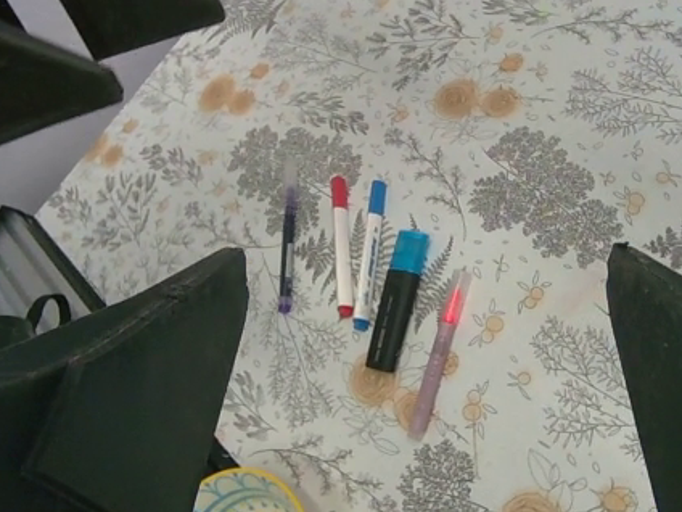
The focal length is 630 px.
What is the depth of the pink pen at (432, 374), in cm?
43.4
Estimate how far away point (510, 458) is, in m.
0.402
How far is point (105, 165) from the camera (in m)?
0.690
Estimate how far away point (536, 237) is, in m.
0.460
